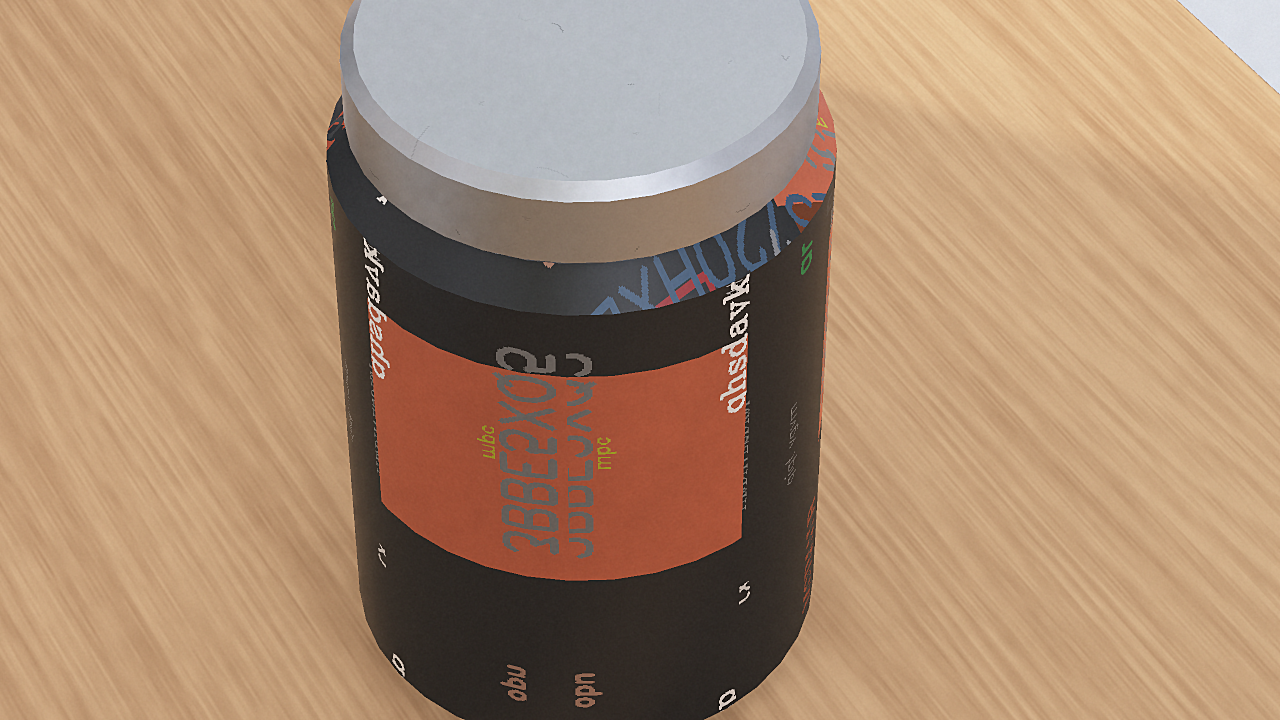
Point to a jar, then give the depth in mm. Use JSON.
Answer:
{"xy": [583, 344], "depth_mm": 480}

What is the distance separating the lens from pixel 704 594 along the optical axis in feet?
1.716

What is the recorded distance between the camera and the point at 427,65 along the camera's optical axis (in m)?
0.483

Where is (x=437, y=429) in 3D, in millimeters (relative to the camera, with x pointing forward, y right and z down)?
(501, -29, 10)

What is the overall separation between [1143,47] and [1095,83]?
15 millimetres

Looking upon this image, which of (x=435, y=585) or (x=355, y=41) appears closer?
(x=355, y=41)

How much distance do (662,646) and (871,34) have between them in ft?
0.615

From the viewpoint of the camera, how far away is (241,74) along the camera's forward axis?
666mm

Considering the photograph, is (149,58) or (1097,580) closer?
(1097,580)

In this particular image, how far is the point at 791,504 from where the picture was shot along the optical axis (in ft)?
1.734

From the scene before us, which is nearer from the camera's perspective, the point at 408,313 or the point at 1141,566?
the point at 408,313

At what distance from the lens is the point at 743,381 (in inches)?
19.56

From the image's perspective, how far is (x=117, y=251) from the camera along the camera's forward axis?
2.067 feet

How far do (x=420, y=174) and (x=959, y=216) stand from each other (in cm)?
18.7

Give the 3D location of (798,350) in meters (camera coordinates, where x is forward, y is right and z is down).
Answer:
(0.506, 0.023, -0.001)

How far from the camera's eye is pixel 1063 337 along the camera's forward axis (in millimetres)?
615

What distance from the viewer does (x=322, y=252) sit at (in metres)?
0.630
